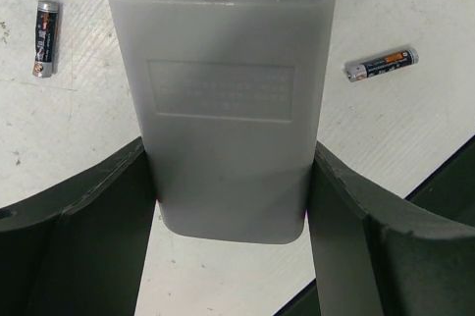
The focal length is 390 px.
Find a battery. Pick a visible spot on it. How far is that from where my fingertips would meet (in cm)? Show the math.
Where the fingertips would meet: at (231, 146), depth ~ 14.9 cm
Battery: at (358, 72), depth ~ 23.1 cm
Forward = object depth - fingertip depth = 23.1 - 14.9 = 8.2 cm
Right of the fingertips ~ 7.4 cm
Down from the fingertips ~ -3.5 cm
Total distance = sqrt(forward**2 + right**2 + down**2) = sqrt(8.2**2 + 7.4**2 + (-3.5)**2) = 11.6 cm
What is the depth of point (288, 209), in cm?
13.0
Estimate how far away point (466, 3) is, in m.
0.232
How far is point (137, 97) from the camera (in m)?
0.109
